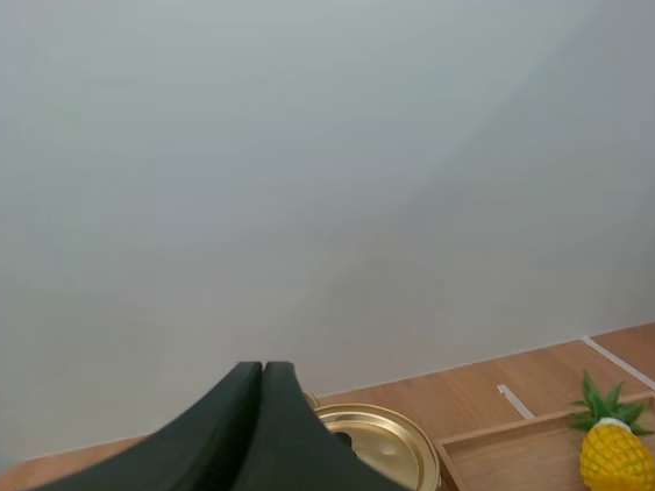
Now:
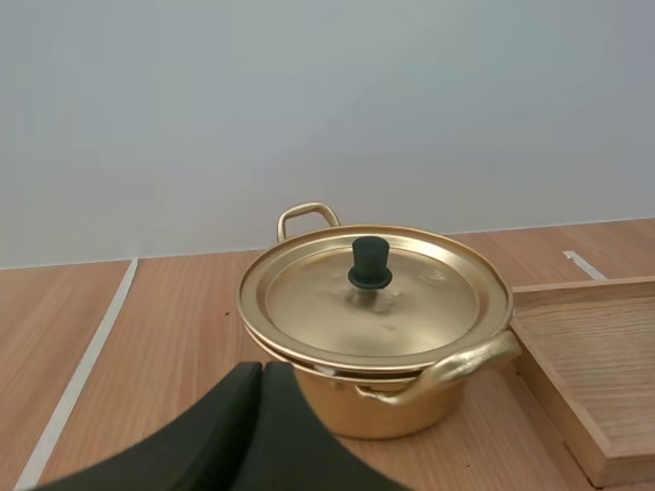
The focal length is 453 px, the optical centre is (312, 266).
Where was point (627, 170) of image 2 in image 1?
[537, 312]
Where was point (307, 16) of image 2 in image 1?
[278, 250]
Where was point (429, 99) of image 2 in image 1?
[375, 288]
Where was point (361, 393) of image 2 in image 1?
out of view
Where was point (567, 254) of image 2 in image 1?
[500, 388]
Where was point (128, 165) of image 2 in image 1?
[153, 363]
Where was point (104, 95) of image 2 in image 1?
[133, 319]
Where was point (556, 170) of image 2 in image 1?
[483, 320]
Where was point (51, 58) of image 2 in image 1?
[95, 300]
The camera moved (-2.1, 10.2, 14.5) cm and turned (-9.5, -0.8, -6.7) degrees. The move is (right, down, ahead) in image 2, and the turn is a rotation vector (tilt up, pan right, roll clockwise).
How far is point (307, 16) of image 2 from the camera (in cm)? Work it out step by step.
Same point in image 1: (278, 250)
Lens distortion: small
Without the rotation = (278, 250) rotated by (9.5, 0.8, 6.7) degrees = (290, 170)
Parallax in y = 170 - 16 = 154 px
Pixels from centre = 170 - 266 = -96 px
Depth = (focal length * move down - pixels from centre * move ahead) / parallax = (453 * 10.2 - (-96) * 14.5) / 154 = (4620.6 - (-1392)) / 154 = 6012.6 / 154 = 39.0 cm
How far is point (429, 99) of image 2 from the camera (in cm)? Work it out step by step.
Same point in image 1: (375, 288)
Lens distortion: small
Without the rotation = (375, 288) rotated by (9.5, 0.8, 6.7) degrees = (383, 220)
Parallax in y = 220 - 99 = 121 px
Pixels from centre = 220 - 266 = -46 px
Depth = (focal length * move down - pixels from centre * move ahead) / parallax = (453 * 10.2 - (-46) * 14.5) / 121 = (4620.6 - (-667)) / 121 = 5287.6 / 121 = 43.7 cm
